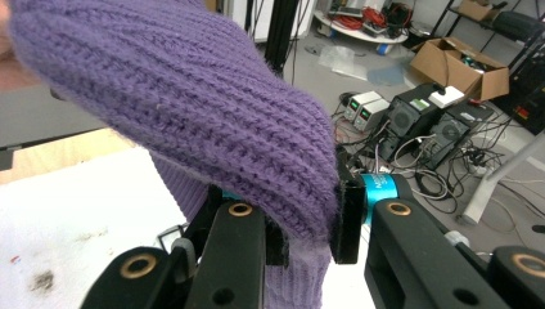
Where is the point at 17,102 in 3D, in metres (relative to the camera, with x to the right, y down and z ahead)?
(-1.353, -0.274, 1.473)

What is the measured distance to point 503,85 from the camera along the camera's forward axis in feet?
6.839

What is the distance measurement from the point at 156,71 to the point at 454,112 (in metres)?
1.642

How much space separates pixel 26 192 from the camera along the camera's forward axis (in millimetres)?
413

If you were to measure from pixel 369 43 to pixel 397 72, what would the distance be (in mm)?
505

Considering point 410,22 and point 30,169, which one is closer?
point 30,169

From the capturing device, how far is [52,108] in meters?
1.486

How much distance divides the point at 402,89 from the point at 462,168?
79.1 centimetres

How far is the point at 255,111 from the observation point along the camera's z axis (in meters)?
0.081

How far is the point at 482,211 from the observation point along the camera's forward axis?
1349 mm

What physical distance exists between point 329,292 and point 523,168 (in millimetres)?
2062

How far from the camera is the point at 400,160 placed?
1569 millimetres

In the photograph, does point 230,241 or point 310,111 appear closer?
point 230,241

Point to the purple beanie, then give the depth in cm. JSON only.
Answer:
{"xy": [193, 110], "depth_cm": 7.7}

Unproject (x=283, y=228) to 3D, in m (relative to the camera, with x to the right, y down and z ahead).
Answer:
(0.003, 0.022, 0.083)

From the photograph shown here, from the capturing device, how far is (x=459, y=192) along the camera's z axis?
1508 mm

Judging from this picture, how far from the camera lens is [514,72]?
2146 millimetres

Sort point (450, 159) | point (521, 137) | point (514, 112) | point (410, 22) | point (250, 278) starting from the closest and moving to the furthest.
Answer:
point (250, 278) < point (450, 159) < point (521, 137) < point (514, 112) < point (410, 22)
